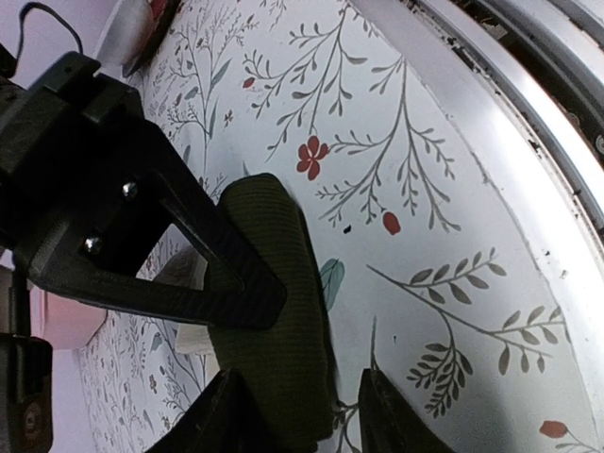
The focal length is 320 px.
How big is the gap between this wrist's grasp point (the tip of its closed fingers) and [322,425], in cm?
2.1

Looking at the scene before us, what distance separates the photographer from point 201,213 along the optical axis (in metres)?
0.106

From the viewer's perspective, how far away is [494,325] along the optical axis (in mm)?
79

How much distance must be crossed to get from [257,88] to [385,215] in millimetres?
113

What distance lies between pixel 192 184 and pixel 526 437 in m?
0.136

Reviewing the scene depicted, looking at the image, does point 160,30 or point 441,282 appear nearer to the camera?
point 441,282

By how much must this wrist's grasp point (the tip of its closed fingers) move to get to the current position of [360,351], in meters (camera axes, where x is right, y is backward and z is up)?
(0.022, -0.015, 0.005)

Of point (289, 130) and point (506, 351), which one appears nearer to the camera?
point (506, 351)

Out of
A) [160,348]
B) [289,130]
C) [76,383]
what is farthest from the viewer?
[76,383]

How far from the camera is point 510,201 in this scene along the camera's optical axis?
0.266 feet

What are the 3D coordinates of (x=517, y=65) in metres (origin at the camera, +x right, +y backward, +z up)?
(0.084, -0.094, 0.060)

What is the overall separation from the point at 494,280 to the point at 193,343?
0.422 feet

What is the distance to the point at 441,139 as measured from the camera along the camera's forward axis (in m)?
0.099

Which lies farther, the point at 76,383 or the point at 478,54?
the point at 76,383

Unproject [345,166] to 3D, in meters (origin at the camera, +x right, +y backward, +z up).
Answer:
(0.018, -0.125, 0.022)

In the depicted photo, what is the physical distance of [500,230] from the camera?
82 mm

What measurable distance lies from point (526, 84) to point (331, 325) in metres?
0.119

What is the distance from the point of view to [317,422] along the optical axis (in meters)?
0.096

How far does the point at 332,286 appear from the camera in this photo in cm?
12.2

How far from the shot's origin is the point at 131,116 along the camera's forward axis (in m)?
0.094

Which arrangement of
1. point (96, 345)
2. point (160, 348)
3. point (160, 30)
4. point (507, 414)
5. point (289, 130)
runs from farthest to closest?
point (96, 345) > point (160, 30) > point (160, 348) > point (289, 130) > point (507, 414)

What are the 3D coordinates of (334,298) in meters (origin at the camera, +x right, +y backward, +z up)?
(0.014, -0.120, -0.029)

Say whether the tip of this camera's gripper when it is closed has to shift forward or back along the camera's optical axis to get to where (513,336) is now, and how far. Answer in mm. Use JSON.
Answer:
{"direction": "back", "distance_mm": 19}

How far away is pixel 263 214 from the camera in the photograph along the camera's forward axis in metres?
0.120

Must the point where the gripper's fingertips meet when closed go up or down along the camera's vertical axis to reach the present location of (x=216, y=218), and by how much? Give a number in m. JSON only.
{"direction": "up", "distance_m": 0.053}

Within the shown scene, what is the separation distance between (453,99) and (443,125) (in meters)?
0.010

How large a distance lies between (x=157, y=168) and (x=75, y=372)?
2.085 feet
